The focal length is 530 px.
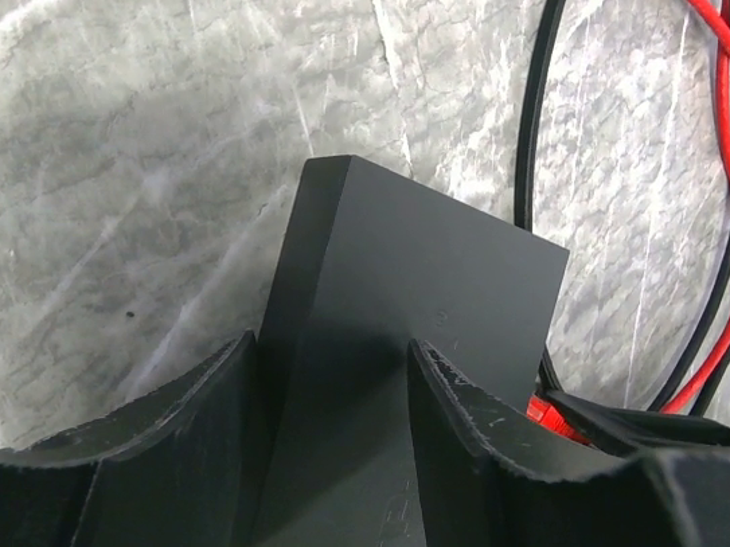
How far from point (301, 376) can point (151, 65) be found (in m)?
0.086

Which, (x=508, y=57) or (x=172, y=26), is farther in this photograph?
(x=508, y=57)

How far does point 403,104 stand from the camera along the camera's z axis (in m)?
0.173

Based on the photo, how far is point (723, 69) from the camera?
29.1cm

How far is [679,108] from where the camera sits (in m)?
0.275

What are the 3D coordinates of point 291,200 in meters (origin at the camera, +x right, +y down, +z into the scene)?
(-0.022, -0.021, 0.155)

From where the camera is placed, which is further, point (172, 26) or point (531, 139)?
point (531, 139)

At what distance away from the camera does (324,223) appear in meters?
0.139

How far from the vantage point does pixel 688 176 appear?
0.956 ft

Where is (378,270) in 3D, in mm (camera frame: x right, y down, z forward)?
(4, -1, 145)

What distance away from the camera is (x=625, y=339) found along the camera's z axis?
0.276 m

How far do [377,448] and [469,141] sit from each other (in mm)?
112

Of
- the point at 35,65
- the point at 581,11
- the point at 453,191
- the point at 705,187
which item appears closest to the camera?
the point at 35,65

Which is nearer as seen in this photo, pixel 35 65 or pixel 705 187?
pixel 35 65

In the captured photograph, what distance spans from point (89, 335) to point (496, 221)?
0.395ft

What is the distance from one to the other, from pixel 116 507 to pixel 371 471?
10.1 cm

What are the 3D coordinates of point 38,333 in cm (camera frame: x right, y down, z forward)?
(-7.7, 1.4, 12.1)

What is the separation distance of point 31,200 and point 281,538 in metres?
0.106

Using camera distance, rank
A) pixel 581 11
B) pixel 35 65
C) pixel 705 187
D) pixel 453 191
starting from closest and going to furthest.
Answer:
pixel 35 65, pixel 453 191, pixel 581 11, pixel 705 187

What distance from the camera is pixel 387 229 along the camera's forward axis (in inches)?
5.72

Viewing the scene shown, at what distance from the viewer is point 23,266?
118mm

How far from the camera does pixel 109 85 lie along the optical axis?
0.123 meters
